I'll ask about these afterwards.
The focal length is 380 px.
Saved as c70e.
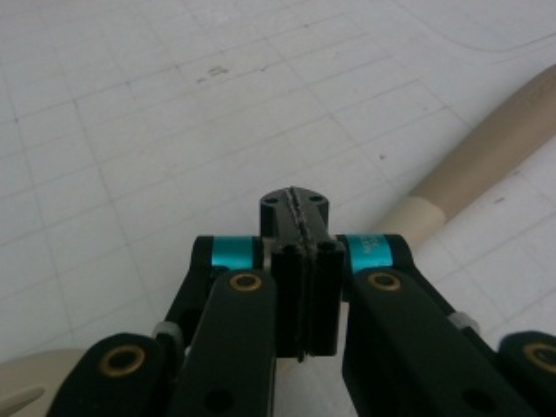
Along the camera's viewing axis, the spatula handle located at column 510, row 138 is 0.148 metres out.
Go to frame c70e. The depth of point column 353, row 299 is 0.067 metres.
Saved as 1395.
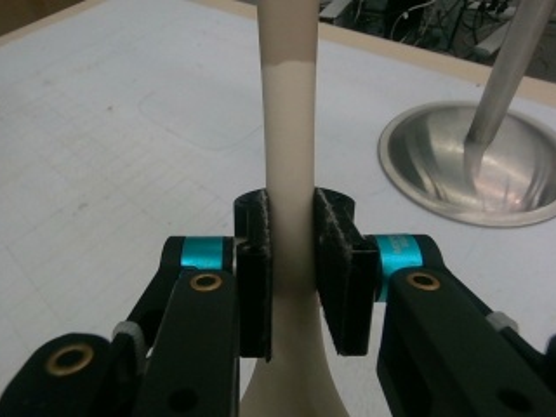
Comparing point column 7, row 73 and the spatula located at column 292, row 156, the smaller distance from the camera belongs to the spatula located at column 292, row 156.
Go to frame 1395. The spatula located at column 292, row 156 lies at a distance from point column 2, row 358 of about 0.244 metres.
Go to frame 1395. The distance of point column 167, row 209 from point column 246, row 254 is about 0.238 metres.
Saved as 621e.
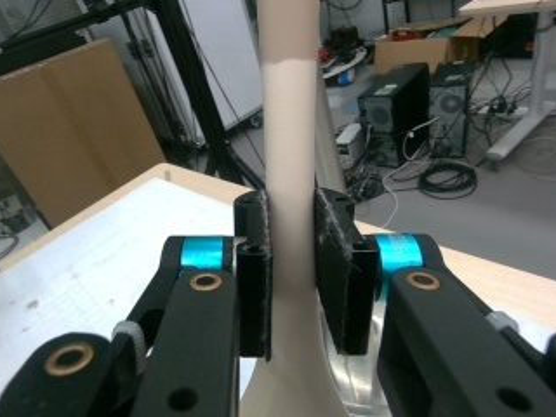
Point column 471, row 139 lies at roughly 1.823 metres from the camera.
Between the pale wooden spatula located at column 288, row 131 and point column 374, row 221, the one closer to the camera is the pale wooden spatula located at column 288, row 131.
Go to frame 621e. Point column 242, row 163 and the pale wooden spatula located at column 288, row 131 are 1.682 metres apart.
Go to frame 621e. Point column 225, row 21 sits 2.312 metres from the camera.
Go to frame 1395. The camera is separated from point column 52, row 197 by 0.318 metres.
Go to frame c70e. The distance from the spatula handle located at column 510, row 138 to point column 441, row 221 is 0.046 metres.
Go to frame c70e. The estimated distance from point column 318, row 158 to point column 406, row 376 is 0.107 metres.
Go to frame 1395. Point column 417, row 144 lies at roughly 0.324 metres from the camera.
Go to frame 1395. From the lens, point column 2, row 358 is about 0.225 metres away.
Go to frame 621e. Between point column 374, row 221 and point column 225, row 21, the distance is 1.599 metres.
